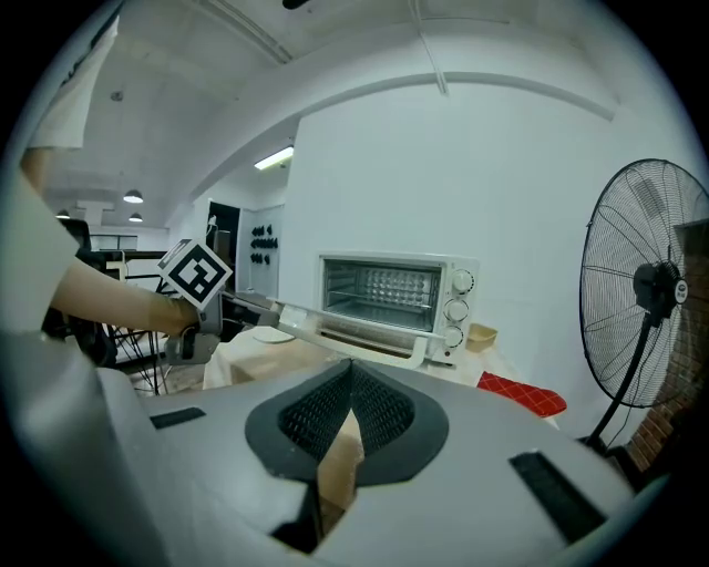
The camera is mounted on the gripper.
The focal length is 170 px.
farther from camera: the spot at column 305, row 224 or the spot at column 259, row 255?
the spot at column 259, row 255
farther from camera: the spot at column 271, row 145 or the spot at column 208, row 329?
the spot at column 271, row 145
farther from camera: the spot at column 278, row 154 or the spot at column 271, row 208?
the spot at column 271, row 208
